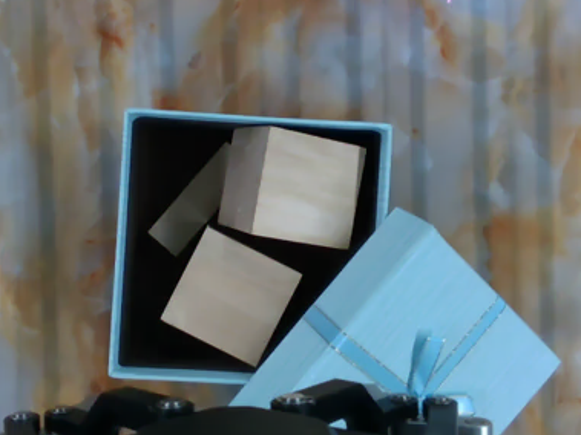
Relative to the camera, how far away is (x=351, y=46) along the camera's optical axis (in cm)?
44.5

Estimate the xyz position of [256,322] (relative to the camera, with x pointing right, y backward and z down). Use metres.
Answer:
(-0.019, -0.387, 0.059)

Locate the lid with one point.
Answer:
(400, 328)

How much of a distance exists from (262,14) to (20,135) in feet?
0.56

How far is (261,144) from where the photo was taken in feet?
1.23

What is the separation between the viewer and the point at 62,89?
43.0cm

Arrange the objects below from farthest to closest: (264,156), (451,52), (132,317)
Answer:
(451,52), (132,317), (264,156)

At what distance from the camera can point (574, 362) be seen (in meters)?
0.46

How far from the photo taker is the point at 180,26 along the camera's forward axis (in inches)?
17.16

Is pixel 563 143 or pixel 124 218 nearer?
pixel 124 218

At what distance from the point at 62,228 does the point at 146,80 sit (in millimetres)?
109

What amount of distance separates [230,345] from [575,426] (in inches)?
9.33

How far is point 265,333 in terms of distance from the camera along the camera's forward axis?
1.273ft

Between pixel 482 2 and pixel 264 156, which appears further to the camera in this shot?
pixel 482 2

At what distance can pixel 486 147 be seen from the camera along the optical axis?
1.489 feet

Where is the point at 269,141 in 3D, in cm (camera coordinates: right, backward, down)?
(-1.1, -36.7, -4.0)

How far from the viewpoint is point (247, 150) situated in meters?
0.39
